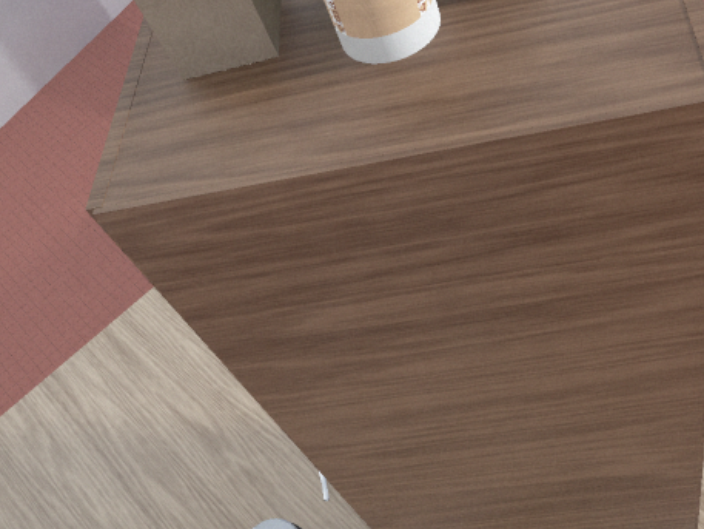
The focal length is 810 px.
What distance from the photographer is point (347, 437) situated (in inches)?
22.49

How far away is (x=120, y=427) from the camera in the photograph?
1210mm

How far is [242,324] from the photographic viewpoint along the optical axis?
461 mm

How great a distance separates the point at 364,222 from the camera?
388 millimetres

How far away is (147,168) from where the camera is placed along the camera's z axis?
400 millimetres

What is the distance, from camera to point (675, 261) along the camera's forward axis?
1.316ft

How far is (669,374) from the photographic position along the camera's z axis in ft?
1.612

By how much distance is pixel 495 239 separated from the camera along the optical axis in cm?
39.4
